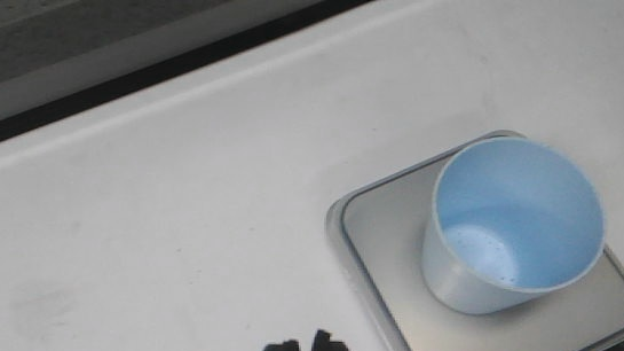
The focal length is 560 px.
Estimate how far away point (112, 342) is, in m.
0.35
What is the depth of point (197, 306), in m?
0.36
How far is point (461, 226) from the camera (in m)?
0.33
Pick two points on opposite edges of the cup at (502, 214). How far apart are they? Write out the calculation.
Actual size ≈ 7.4 cm
Opposite edges: (478, 143), (532, 299)
Apparent size = √((532 − 478)² + (299 − 143)²) = 165 px
